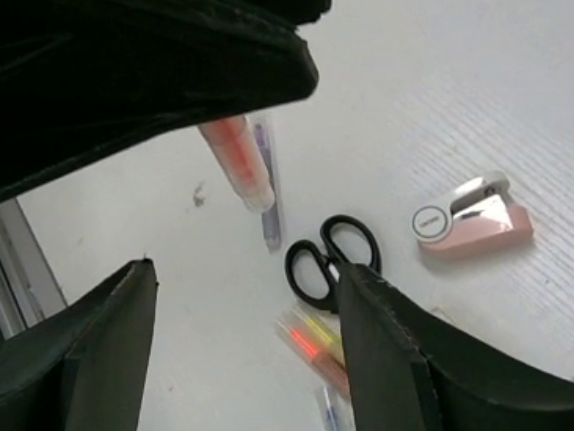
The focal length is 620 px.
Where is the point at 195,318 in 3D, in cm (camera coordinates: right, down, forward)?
(-6.6, 7.4, 44.6)

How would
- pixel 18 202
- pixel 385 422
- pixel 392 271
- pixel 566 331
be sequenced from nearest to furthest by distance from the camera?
pixel 385 422
pixel 566 331
pixel 392 271
pixel 18 202

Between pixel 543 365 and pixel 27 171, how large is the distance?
1.030ft

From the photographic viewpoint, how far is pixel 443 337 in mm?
96

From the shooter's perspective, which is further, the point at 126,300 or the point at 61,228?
the point at 61,228

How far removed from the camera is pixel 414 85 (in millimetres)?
454

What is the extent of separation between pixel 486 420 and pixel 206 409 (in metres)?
0.379

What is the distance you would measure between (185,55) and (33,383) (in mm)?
50

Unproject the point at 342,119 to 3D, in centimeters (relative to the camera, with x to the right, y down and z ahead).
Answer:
(4.1, -7.2, 46.7)

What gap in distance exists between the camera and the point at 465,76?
17.37 inches

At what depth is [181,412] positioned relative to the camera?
1.382 feet

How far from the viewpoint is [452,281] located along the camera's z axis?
0.387 m

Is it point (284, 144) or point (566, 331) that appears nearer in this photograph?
point (566, 331)

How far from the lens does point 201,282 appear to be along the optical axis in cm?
45.7

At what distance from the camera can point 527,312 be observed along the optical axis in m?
0.363

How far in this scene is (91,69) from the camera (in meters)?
0.093

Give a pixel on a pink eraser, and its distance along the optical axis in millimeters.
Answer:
(472, 228), 371 millimeters

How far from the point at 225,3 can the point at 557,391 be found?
67 millimetres
